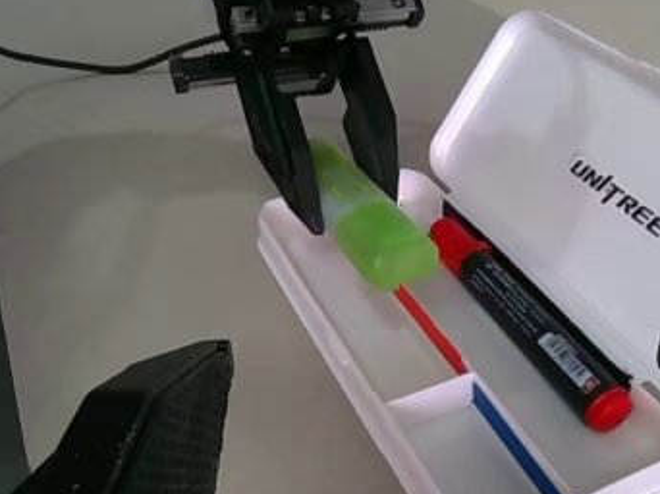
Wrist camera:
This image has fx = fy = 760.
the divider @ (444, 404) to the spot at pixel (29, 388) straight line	16.5 cm
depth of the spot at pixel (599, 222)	29.9 cm
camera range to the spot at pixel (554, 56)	32.8 cm
